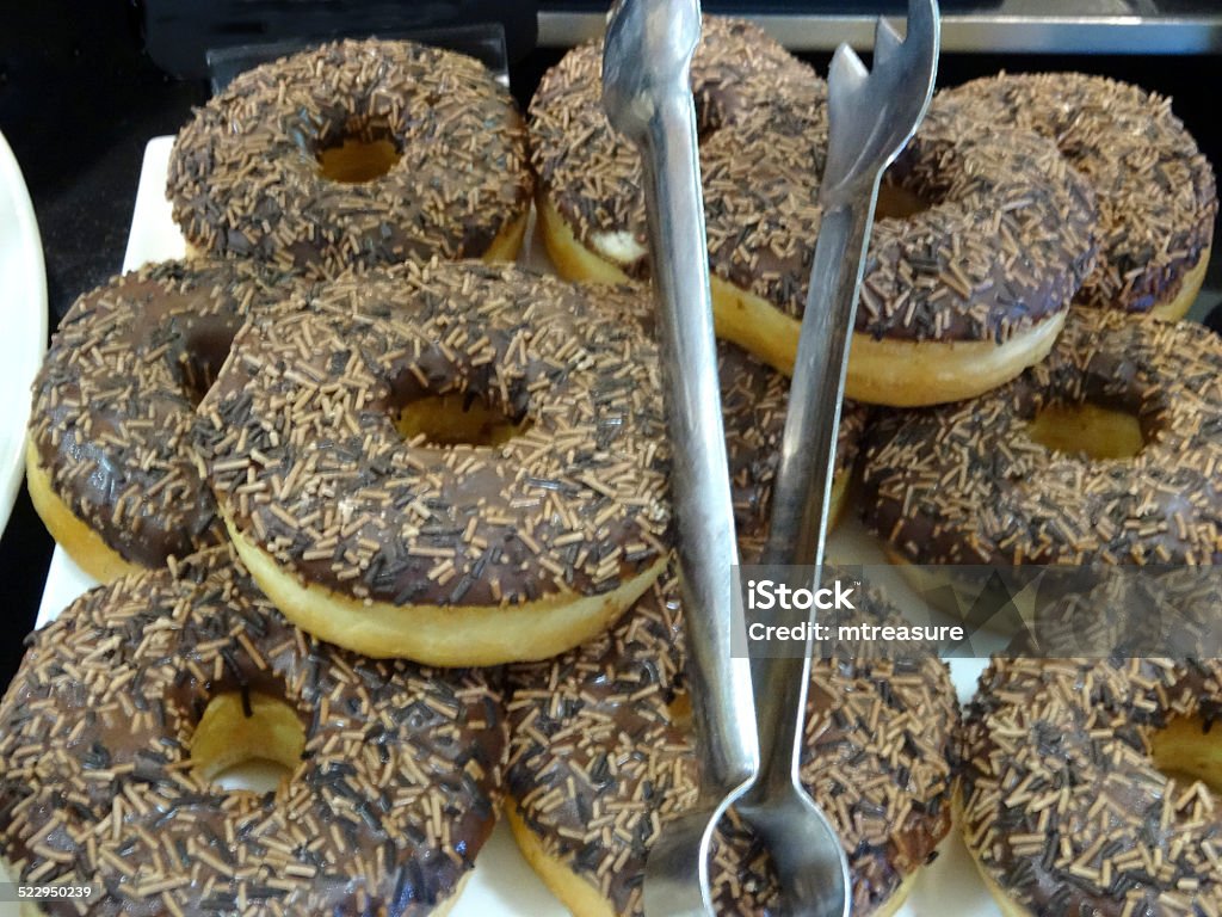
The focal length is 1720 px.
Which is further off, the tong handle located at 699,445 or the doughnut hole located at 456,420? Answer: the doughnut hole
